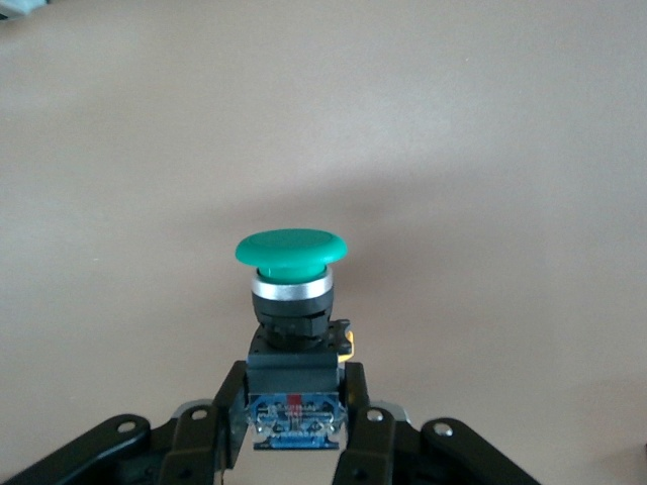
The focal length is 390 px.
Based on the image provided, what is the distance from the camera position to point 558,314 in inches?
14.74

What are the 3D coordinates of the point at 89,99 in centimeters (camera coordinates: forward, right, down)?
(36.5, -22.3, -13.6)

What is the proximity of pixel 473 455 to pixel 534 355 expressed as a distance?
1.106 ft

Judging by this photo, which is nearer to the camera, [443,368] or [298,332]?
[298,332]

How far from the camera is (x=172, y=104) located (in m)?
0.360

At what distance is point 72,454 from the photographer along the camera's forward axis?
0.326ft

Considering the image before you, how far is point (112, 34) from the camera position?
351 mm

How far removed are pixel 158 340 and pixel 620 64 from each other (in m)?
0.502

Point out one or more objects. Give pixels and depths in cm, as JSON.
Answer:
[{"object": "green cap", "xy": [291, 252], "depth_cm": 13.3}]

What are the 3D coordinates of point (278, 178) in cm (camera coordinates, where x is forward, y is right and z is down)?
(36.7, -4.5, -6.2)

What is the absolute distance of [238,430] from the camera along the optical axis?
136 mm

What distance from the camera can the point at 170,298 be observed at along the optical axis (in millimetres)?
401

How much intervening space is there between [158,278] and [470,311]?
1.029 ft

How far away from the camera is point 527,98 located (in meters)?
0.337

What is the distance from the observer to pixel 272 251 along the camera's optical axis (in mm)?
135

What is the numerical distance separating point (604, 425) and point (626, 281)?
0.503ft

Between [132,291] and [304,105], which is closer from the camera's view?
[304,105]

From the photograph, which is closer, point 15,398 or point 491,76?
point 491,76
